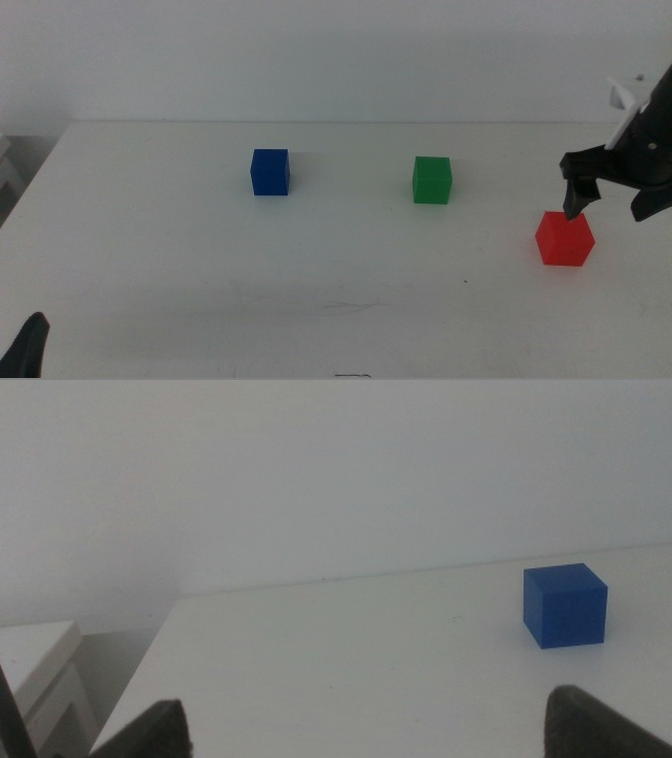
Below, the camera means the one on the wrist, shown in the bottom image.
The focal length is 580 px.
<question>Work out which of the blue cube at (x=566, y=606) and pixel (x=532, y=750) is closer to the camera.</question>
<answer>pixel (x=532, y=750)</answer>
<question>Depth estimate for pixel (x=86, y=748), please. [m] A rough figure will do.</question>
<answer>approximately 0.63 m</answer>
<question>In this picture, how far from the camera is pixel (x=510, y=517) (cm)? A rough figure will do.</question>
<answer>approximately 62 cm</answer>
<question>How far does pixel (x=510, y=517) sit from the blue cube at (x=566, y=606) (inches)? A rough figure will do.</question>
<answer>approximately 7 in</answer>
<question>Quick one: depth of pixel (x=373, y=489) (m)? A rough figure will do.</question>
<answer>approximately 0.61 m</answer>
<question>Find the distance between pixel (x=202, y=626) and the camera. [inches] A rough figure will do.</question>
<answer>approximately 23 in</answer>
